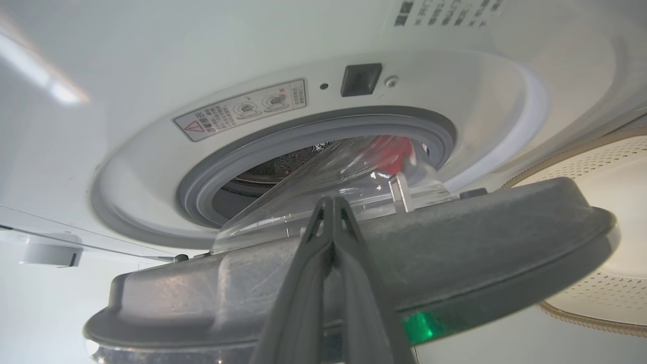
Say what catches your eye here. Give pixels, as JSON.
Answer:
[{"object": "washing machine door", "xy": [480, 242]}]

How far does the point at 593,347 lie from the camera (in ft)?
1.233
